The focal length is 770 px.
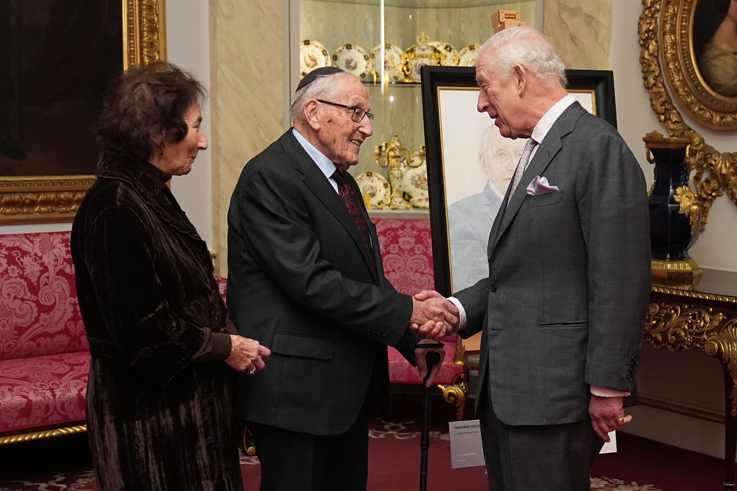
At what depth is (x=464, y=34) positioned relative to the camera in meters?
5.53

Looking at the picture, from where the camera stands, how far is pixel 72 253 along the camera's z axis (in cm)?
212

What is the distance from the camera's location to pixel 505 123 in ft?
7.20

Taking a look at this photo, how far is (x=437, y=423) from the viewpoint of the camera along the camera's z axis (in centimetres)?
484

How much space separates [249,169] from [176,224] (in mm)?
309

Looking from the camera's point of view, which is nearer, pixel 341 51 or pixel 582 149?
pixel 582 149

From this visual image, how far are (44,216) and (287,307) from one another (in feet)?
9.40

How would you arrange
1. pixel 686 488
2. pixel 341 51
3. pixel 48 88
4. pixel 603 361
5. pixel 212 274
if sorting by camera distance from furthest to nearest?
pixel 341 51 → pixel 48 88 → pixel 686 488 → pixel 212 274 → pixel 603 361

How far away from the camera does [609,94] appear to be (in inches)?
140

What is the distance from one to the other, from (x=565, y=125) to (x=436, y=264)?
122 cm

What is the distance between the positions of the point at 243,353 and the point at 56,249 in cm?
267

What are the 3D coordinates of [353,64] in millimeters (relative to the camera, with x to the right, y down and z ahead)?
(-108, -1278, 5465)

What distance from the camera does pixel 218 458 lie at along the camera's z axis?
2.23m

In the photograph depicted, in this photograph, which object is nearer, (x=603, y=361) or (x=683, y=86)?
(x=603, y=361)

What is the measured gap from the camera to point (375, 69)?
18.1 ft

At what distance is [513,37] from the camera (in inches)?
84.0

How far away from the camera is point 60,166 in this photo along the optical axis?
4.64 m

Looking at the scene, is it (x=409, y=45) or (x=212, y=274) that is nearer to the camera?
(x=212, y=274)

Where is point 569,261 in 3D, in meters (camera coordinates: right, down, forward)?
(0.52, 0.04, 2.00)

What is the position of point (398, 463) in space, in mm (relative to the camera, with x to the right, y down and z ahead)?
(161, 1162, 4137)

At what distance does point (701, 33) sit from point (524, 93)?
2693 millimetres

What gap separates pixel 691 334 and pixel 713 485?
91cm

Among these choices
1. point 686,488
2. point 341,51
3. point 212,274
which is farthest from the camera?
point 341,51
